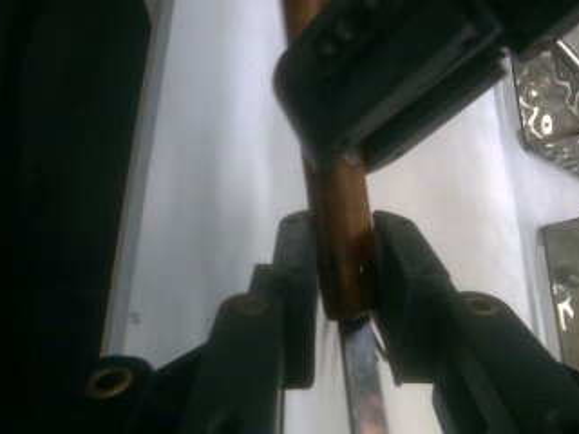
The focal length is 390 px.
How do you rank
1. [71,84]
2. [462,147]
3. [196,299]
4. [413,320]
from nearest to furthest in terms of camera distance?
[413,320] < [196,299] < [71,84] < [462,147]

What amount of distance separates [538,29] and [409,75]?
3.6cm

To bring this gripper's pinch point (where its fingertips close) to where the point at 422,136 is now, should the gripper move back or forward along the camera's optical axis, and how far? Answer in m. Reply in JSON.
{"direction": "back", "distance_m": 0.020}

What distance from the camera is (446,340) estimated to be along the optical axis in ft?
0.21

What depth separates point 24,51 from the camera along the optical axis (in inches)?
6.62

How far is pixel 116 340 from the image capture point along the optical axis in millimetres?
105

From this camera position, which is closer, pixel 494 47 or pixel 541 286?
pixel 494 47

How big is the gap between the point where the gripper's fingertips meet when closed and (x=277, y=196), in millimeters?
39

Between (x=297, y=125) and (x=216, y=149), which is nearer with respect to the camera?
(x=297, y=125)

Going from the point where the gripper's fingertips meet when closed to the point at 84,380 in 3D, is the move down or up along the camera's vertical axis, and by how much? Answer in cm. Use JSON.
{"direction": "down", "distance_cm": 1.7}

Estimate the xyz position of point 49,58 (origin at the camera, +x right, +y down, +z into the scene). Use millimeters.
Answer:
(-102, -68, 173)

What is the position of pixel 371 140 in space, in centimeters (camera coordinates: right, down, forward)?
(1.8, -1.6, 8.3)

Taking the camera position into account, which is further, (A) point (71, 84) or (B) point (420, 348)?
(A) point (71, 84)

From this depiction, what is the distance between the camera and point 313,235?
8.6cm

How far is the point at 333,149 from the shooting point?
65 millimetres

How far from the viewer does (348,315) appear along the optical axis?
83mm

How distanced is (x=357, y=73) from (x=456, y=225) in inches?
6.13

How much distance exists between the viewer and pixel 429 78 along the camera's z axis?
0.218ft

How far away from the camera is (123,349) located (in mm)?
105

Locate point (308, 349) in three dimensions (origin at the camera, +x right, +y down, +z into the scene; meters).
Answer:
(0.004, 0.025, 0.073)

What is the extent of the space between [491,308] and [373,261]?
2.5 centimetres

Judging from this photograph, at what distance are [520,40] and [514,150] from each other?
210 mm

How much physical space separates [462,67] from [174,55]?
0.10 metres

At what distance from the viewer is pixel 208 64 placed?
0.14 metres

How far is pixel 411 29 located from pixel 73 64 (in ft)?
0.55

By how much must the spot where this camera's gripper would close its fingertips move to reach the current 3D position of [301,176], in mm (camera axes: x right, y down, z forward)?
(-10, -22, 40)

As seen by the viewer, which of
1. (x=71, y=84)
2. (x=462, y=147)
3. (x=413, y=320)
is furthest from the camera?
(x=462, y=147)
